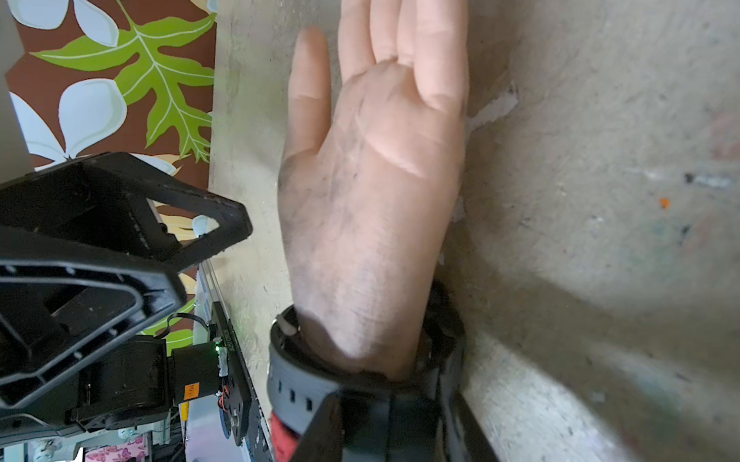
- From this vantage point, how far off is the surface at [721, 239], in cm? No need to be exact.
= 7
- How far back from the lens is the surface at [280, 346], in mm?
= 114
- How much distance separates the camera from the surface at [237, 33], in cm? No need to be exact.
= 43
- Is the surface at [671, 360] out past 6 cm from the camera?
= yes
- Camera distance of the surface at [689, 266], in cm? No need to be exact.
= 7
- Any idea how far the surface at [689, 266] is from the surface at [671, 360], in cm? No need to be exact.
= 2
